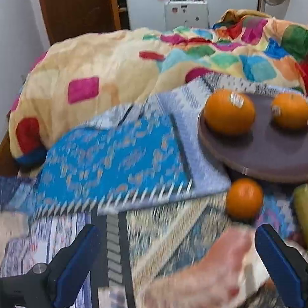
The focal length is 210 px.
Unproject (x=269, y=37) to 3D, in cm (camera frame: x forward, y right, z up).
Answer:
(63.8, 44.8, 49.2)

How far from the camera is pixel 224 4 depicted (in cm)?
156.0

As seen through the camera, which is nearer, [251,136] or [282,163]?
[282,163]

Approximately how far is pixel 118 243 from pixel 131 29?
201.3 cm

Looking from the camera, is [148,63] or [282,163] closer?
[282,163]

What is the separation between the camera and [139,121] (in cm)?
30.9

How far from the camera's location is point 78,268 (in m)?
0.074

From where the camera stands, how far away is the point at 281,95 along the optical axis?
0.807 feet

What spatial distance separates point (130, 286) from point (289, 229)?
0.530 ft

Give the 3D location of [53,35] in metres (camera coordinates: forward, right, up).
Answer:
(2.038, -1.300, 1.494)

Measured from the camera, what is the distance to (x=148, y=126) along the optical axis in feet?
0.983

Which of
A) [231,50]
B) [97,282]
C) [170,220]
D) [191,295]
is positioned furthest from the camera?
[231,50]

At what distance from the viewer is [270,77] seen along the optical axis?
500 mm

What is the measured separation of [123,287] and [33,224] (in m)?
0.144

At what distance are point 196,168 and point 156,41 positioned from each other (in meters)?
0.661

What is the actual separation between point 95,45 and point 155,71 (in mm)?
318

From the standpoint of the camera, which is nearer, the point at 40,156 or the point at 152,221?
the point at 152,221

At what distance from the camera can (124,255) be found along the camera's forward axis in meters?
0.174

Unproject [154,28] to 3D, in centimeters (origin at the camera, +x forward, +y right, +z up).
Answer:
(172.5, -3.3, 121.9)

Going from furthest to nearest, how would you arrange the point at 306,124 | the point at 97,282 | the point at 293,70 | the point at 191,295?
the point at 293,70 > the point at 306,124 > the point at 97,282 > the point at 191,295

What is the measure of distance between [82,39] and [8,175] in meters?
0.584

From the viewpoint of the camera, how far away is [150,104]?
1.429 ft

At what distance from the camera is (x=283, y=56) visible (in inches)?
21.48
